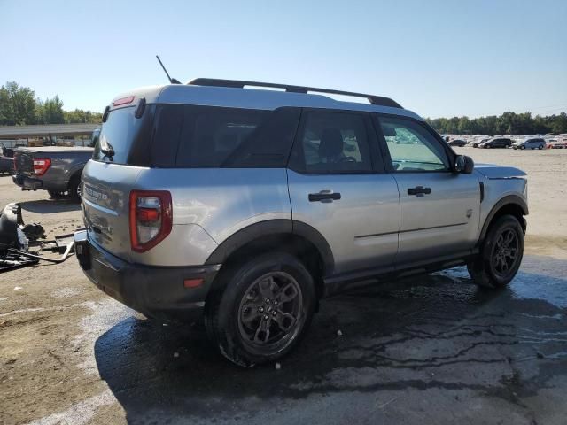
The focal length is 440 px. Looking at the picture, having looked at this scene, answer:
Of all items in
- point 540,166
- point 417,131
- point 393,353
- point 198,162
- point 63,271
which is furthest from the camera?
point 540,166

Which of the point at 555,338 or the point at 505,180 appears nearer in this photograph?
the point at 555,338

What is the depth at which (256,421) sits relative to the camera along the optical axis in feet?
8.65

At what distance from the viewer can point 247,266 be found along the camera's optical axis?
3.09m

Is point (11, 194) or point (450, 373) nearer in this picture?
point (450, 373)

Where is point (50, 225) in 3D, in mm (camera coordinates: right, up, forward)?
(-4474, -246, 8461)

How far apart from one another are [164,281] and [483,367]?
7.79ft

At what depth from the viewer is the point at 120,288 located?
9.50 ft

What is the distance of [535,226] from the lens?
8.37 meters

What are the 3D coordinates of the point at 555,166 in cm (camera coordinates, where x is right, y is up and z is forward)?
(1477, 247, 2394)

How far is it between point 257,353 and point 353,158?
5.74ft

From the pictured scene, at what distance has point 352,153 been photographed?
3.73m

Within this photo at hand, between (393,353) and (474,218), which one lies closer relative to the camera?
(393,353)

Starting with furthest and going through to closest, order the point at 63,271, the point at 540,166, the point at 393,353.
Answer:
1. the point at 540,166
2. the point at 63,271
3. the point at 393,353

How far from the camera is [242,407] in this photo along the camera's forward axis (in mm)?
2768

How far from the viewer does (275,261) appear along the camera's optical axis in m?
3.20

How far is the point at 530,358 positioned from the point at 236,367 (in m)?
2.25

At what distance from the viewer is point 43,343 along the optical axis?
11.8 feet

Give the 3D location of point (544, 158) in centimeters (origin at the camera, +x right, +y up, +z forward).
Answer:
(1943, 399, 3288)

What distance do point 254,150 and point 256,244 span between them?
68cm

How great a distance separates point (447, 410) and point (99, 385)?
229cm

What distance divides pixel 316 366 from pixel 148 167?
186 centimetres

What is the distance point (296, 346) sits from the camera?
136 inches
